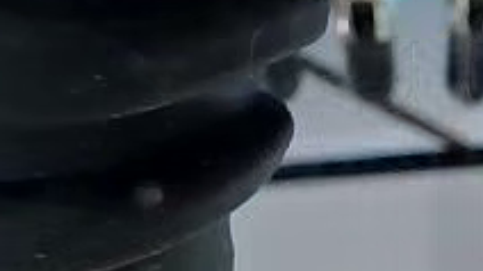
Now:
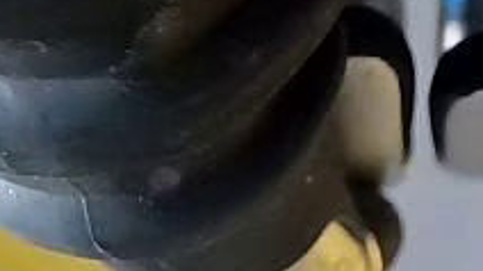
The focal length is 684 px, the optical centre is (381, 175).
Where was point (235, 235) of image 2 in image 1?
on the gripper
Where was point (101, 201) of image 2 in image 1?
on the gripper
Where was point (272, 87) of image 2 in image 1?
on the gripper
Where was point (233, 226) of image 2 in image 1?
on the gripper
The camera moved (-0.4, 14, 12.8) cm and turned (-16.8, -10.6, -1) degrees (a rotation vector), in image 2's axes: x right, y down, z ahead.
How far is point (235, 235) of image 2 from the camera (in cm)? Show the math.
Match in image 1: it moves with the camera, so can't triangulate
Estimated depth ≈ 9.4 cm
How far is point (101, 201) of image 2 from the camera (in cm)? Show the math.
Match in image 1: it moves with the camera, so can't triangulate
Estimated depth ≈ 8.6 cm
